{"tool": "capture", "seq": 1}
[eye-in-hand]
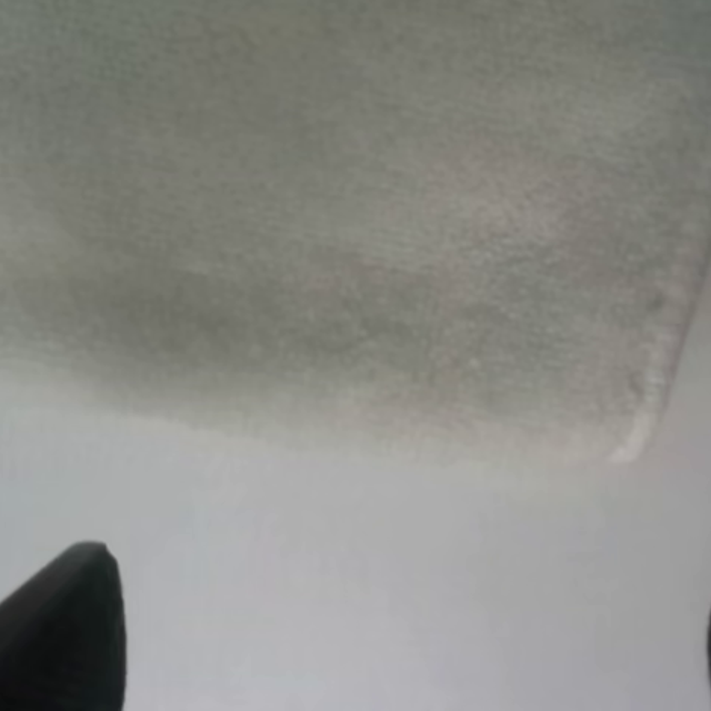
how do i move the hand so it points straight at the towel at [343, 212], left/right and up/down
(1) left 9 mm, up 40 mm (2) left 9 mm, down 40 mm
(1) left 9 mm, up 40 mm
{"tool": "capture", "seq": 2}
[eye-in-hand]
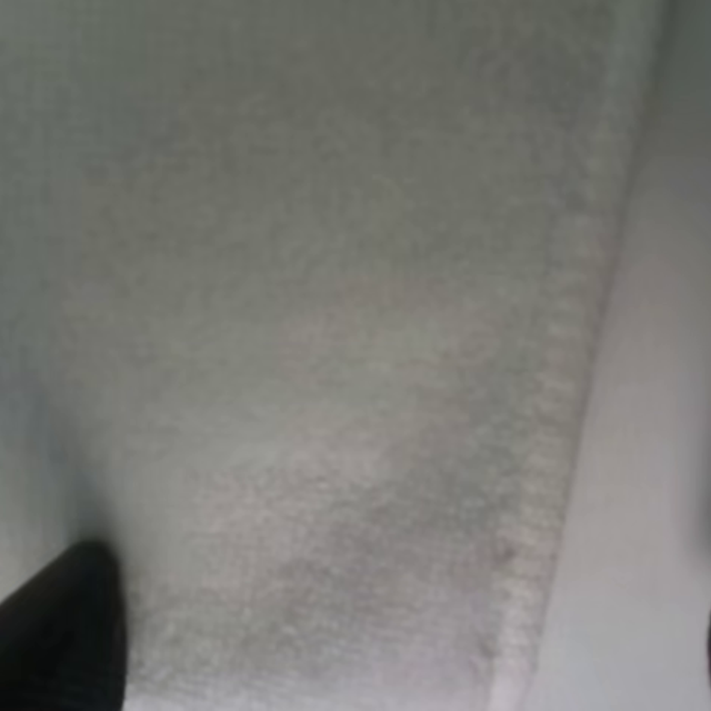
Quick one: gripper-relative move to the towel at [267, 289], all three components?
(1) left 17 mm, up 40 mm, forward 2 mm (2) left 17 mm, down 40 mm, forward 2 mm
(1) left 17 mm, up 40 mm, forward 2 mm
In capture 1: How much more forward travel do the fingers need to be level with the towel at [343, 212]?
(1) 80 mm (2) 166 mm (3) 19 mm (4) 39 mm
(4) 39 mm
